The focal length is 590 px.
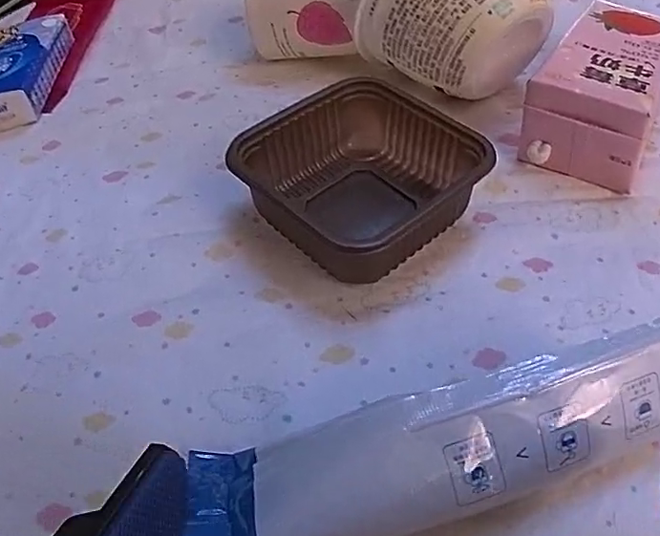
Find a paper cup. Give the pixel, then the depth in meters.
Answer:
(303,14), 0.261 meters

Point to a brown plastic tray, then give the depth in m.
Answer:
(360,177), 0.216 m

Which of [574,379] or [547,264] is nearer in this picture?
[574,379]

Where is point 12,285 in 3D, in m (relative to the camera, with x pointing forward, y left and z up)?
(0.198, 0.120, -0.005)

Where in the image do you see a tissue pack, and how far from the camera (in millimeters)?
[10,76], 270 millimeters

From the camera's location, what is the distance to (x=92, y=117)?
0.277m

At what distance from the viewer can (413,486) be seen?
0.373 feet

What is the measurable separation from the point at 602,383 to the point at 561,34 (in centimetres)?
26.6

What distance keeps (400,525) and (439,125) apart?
135 millimetres

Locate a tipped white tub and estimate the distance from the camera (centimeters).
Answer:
[458, 3], 21.3 centimeters

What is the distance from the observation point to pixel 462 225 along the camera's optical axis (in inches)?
7.93

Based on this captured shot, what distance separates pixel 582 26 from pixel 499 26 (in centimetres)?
5.8

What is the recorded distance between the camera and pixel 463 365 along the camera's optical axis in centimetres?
16.2

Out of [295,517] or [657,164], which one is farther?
[657,164]

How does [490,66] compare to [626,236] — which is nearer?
[626,236]

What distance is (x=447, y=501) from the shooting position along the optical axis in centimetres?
11.5

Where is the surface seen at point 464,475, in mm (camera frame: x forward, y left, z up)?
(115, -27, -43)

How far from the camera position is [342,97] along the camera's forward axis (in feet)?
0.695

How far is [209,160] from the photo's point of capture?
0.783ft

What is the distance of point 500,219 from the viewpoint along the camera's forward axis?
203 millimetres

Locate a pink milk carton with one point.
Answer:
(602,96)

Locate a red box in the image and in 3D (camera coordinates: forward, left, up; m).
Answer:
[74, 19], at (0.337, 0.173, 0.162)

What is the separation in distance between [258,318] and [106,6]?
11.09 inches
